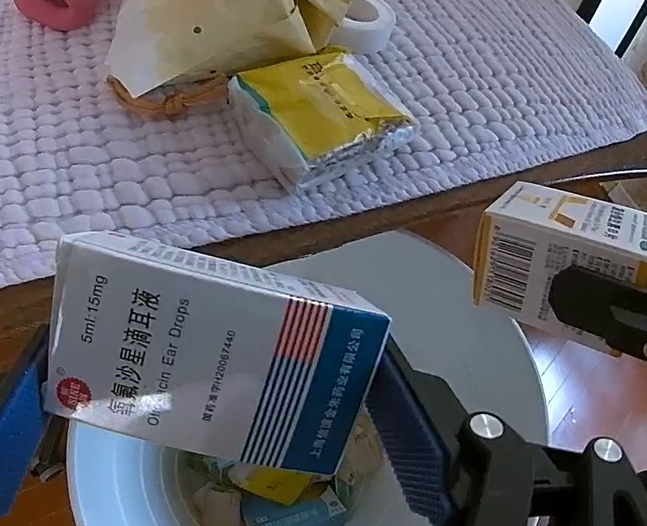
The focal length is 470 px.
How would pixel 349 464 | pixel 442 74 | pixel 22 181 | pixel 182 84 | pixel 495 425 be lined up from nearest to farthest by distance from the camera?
pixel 495 425 < pixel 22 181 < pixel 182 84 < pixel 442 74 < pixel 349 464

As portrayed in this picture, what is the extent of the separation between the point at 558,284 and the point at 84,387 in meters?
0.138

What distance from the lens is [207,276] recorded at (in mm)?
89

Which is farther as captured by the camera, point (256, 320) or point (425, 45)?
point (425, 45)

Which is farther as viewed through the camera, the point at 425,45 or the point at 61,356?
the point at 425,45

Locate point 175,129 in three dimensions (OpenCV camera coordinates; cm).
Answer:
(-6.1, -5.6, 18.3)

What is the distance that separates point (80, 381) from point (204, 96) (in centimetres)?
13.9

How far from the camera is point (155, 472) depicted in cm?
31.6

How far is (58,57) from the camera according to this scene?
188 millimetres

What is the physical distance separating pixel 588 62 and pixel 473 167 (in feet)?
0.685

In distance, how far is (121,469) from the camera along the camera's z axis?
245 mm

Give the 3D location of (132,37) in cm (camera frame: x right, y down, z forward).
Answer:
(-7.9, -9.8, 17.2)

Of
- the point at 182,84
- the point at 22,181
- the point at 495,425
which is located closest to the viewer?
the point at 495,425

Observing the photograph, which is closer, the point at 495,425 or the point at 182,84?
the point at 495,425

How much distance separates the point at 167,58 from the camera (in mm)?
170

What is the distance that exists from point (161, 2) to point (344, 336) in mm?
165

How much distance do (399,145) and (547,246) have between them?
0.085 m

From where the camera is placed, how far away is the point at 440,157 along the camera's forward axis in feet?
0.693

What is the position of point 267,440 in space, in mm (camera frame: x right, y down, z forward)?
(-10, 38, 95)

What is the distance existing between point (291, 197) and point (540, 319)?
0.343 feet

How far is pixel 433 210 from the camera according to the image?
0.667 feet

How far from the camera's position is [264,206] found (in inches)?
6.92

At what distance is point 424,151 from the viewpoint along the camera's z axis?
210 mm
